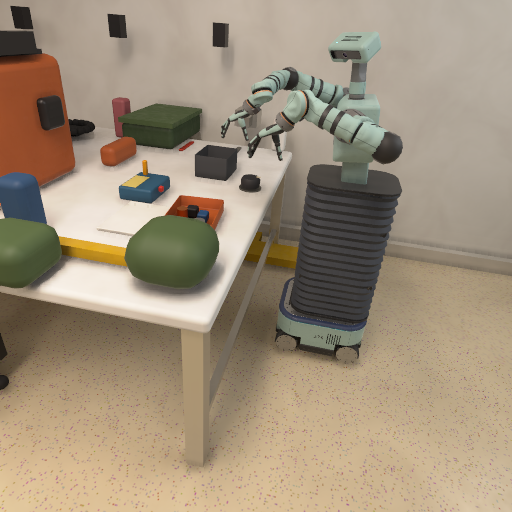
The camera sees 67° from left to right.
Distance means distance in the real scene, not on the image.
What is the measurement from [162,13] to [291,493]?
2879 millimetres

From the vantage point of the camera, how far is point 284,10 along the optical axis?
2.468m

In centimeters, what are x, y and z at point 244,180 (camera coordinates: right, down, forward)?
(-5.8, -37.8, 195.3)

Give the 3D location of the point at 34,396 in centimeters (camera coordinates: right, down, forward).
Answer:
(-98.5, 62.5, 173.3)

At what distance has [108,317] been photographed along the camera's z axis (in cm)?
221.6

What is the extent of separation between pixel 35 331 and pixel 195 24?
2169mm

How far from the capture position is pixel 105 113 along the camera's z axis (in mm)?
3054

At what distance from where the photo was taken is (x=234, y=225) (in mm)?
1631

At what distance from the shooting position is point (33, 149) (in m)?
1.711

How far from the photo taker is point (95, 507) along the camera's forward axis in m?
1.363

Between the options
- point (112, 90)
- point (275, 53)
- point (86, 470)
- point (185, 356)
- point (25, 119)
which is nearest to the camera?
point (185, 356)

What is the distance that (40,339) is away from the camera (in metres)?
2.032

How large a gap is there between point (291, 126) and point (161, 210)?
727mm

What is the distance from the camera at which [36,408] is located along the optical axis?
1682 millimetres

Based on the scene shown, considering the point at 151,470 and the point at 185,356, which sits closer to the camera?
the point at 185,356

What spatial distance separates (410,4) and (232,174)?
148.7 cm

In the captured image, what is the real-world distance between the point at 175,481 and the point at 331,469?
1.986 ft

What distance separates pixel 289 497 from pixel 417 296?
1637 mm

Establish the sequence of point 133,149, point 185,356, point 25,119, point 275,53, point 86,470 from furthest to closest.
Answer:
1. point 275,53
2. point 133,149
3. point 25,119
4. point 86,470
5. point 185,356

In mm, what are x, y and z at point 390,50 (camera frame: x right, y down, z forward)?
(847, -1294, 2454)

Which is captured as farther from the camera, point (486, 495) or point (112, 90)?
point (112, 90)

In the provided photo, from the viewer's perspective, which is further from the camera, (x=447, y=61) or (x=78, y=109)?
(x=78, y=109)

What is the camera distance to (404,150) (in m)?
2.727
